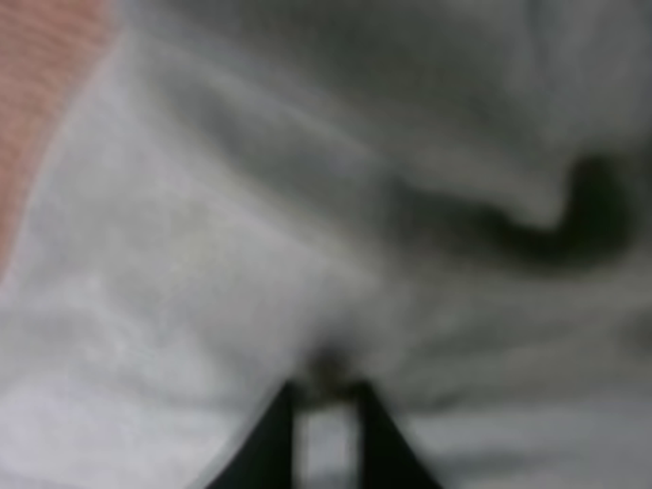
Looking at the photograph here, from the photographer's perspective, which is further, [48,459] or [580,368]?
[48,459]

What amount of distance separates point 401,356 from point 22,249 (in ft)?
0.232

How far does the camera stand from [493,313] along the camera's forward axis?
3.18 inches

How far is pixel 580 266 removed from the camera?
74mm

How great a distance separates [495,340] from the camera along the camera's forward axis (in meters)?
0.086

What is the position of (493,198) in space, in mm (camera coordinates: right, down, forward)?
(25, -7, 66)

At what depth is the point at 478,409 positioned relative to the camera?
0.100m

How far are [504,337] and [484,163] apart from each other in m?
0.039

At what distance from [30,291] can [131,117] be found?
1.68 inches

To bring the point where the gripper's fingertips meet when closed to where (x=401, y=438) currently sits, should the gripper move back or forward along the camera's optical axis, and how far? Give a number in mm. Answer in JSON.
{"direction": "back", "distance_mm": 28}

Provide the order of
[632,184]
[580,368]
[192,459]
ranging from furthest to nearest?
[192,459] → [580,368] → [632,184]

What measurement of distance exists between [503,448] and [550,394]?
2.4 cm

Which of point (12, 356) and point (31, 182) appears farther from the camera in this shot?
point (12, 356)

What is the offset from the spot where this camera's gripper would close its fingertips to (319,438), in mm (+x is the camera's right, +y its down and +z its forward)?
(-1, 14, 13)

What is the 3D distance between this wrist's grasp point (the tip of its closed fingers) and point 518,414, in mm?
46

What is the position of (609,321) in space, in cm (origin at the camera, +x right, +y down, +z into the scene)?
(5.3, 1.4, 8.2)

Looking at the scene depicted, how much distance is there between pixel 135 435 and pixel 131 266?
0.188 feet

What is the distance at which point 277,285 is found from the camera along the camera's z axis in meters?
0.077

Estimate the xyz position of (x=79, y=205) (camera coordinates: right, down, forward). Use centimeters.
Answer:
(-3.8, -0.6, 6.7)

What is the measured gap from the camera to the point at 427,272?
0.246 ft

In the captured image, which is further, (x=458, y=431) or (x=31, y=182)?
(x=458, y=431)

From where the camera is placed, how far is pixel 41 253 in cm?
7.3

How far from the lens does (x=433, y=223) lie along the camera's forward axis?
6.9cm

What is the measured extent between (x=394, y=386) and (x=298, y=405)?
0.022 metres

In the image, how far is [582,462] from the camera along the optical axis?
0.380ft

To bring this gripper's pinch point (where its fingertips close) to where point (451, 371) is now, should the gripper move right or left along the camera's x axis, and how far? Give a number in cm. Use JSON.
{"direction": "right", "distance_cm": 2.6}

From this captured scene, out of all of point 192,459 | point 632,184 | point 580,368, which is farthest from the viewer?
point 192,459
